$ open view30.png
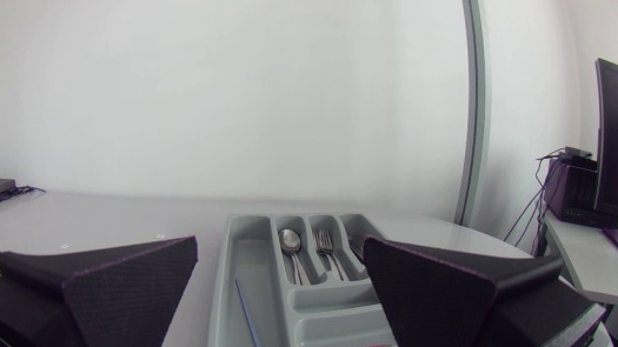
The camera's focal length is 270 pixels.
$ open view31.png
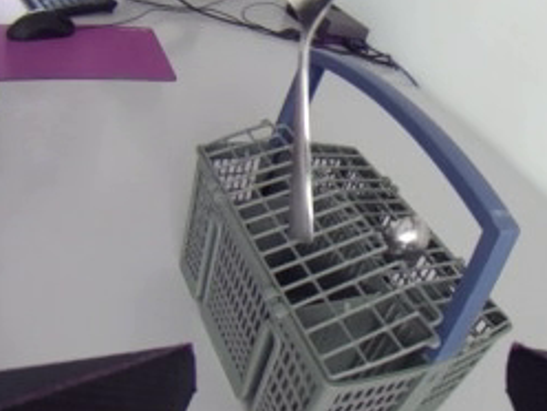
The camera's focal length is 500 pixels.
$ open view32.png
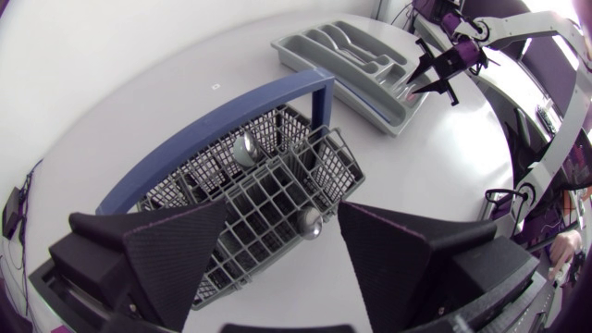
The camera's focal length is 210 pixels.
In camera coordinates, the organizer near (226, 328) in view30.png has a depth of eleven inches.
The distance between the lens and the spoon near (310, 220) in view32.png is six inches.
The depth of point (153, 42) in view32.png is nineteen inches.
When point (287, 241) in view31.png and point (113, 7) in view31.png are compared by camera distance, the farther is point (113, 7) in view31.png.
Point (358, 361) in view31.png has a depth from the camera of ten inches.
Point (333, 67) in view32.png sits eighteen inches from the camera.
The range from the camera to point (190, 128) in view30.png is twenty-nine inches.
